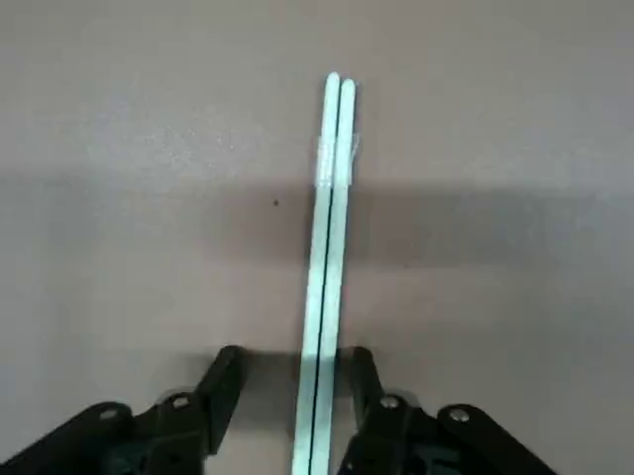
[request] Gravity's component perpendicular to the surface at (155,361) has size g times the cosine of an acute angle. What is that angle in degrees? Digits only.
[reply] 0
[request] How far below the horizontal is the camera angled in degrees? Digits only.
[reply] 84
